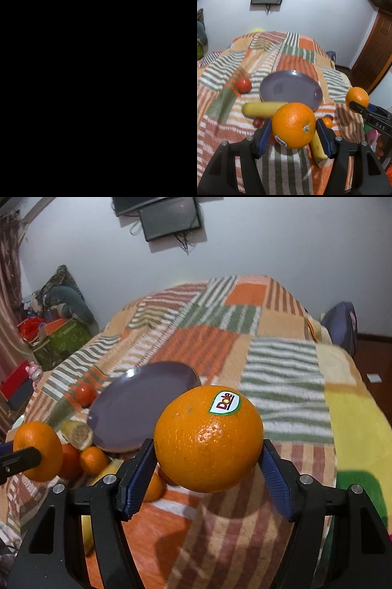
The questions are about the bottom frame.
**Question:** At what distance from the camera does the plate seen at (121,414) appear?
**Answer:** About 10.9 inches.

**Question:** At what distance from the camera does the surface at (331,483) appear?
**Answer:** About 5.0 inches.

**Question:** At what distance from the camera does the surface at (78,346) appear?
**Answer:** About 54.5 inches.

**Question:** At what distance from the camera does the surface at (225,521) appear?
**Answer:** About 5.4 inches.

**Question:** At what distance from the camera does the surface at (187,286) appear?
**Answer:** About 24.1 inches.

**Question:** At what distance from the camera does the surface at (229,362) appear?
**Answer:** About 11.8 inches.

